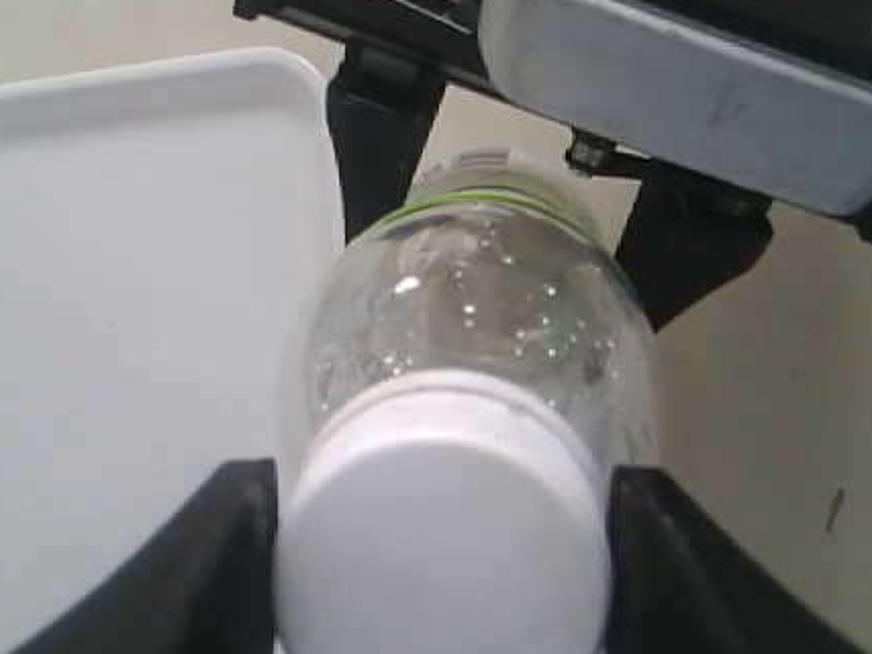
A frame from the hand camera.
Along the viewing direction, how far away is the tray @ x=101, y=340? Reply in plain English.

Around 40.2cm.

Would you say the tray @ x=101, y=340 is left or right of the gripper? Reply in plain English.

The answer is left.

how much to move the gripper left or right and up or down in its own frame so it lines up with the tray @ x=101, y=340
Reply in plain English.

You'd move 13.7cm to the left and 9.5cm down.

